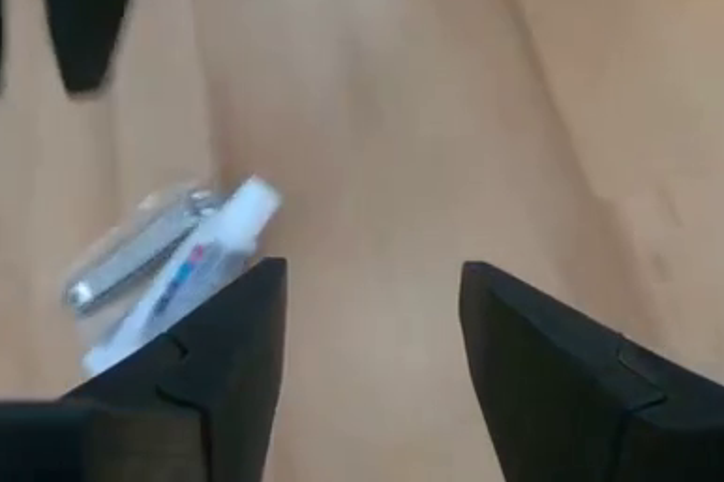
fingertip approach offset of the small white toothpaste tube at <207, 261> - 11 centimetres
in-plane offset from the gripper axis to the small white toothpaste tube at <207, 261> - 6 centimetres to the left and 5 centimetres down
